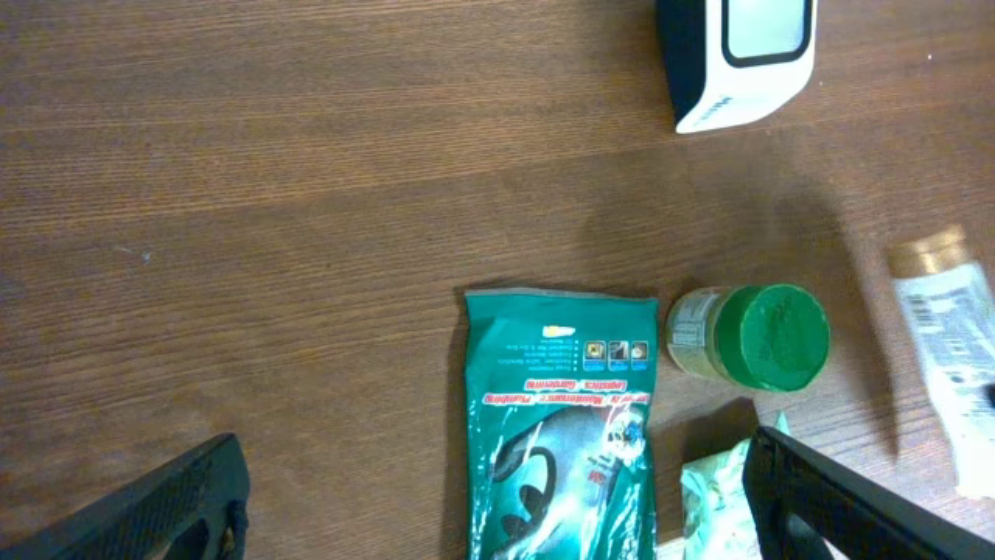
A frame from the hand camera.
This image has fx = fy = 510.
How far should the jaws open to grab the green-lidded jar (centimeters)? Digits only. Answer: 6.1
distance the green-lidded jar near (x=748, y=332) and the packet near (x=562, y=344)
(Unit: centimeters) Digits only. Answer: 11.5
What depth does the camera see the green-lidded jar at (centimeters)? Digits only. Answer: 30.0
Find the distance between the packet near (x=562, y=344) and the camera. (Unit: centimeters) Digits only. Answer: 34.0
